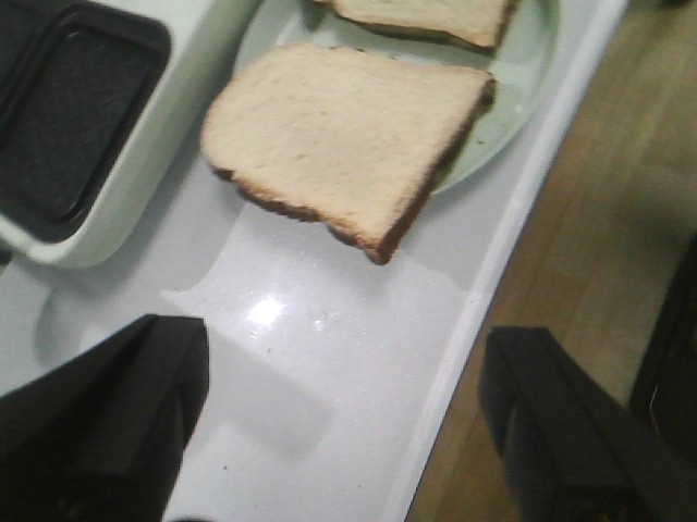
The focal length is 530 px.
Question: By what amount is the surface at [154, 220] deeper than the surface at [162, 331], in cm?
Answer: Approximately 24.7 cm

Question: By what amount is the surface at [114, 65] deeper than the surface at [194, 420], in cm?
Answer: Approximately 22.1 cm

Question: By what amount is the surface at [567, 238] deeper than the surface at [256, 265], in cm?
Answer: Approximately 65.6 cm

